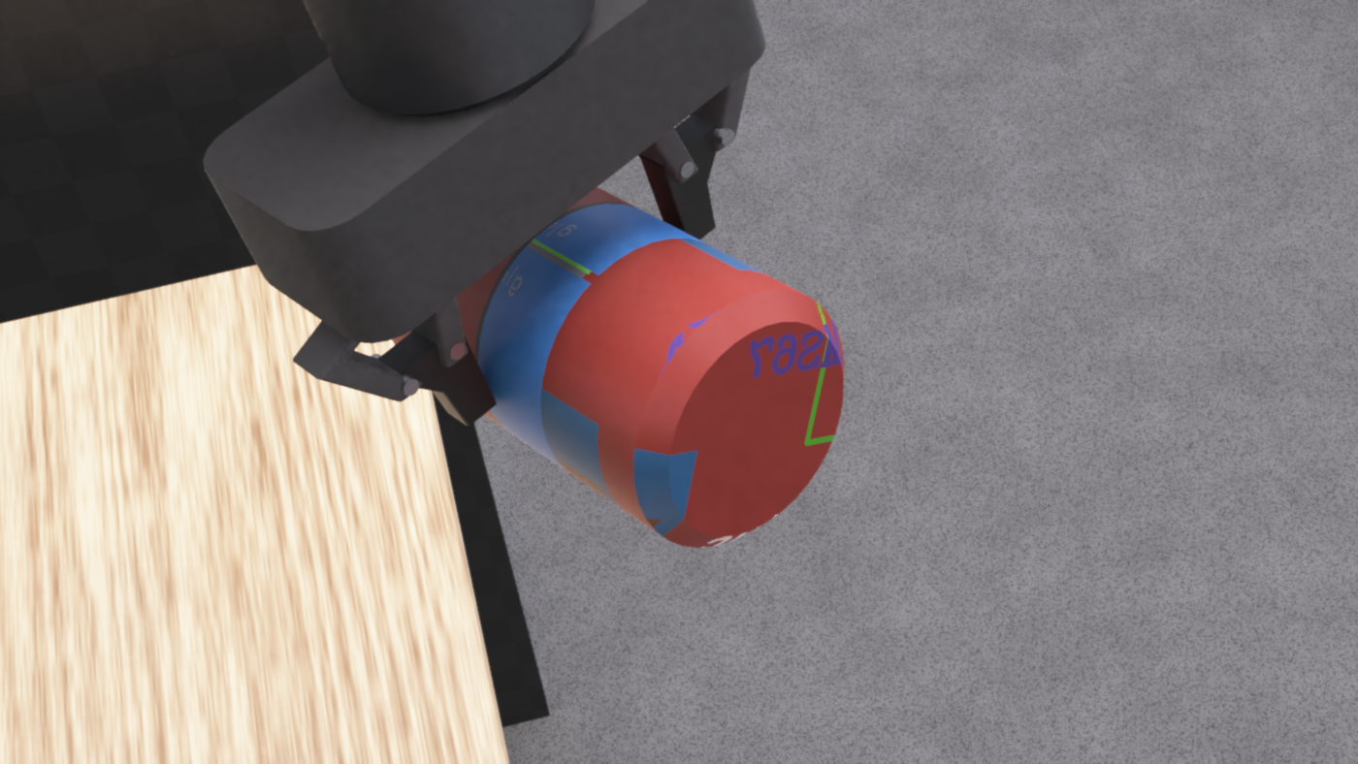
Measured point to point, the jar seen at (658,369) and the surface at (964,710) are 112 cm apart.
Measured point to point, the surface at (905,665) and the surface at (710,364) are 114 cm apart.
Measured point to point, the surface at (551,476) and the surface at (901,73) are 59 cm apart.
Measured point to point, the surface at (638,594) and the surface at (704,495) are 116 cm apart.
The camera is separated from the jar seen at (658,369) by 47 cm.
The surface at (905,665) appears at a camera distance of 158 cm.
